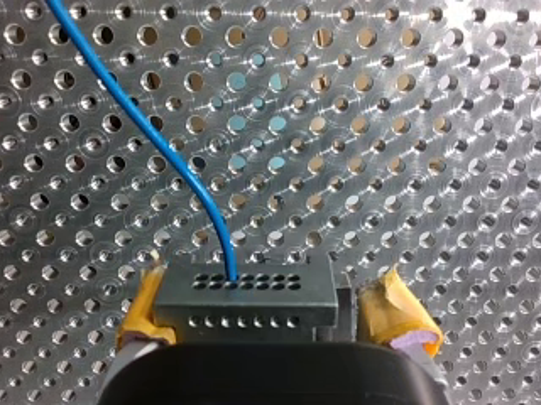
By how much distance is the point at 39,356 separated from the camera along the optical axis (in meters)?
0.289

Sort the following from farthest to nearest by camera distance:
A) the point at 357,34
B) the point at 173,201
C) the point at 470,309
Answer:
the point at 470,309 > the point at 173,201 > the point at 357,34

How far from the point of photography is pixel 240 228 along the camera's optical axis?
0.267 metres

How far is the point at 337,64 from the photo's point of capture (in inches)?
9.52

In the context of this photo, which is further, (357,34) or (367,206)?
(367,206)

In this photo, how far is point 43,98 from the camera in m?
0.243

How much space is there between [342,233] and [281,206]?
3.6 centimetres

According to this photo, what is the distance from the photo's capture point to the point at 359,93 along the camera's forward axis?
24.6cm

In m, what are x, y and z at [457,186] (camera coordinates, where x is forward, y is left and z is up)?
(0.263, -0.096, 0.008)

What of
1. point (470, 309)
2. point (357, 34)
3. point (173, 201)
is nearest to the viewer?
point (357, 34)

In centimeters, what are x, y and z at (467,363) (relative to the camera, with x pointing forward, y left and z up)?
(29.7, -11.5, -9.4)

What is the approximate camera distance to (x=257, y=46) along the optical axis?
239mm

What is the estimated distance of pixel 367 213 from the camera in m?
0.266

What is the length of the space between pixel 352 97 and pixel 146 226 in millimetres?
124

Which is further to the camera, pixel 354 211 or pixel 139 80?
pixel 354 211

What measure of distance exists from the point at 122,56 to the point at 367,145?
12.5cm

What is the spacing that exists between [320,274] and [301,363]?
44 millimetres

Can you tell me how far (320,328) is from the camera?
0.125m

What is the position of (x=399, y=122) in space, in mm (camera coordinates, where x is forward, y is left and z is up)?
(251, -63, 39)

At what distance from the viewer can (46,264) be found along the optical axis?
27.1 centimetres

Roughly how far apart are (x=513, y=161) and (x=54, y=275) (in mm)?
246

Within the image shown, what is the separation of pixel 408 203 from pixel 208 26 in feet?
0.433
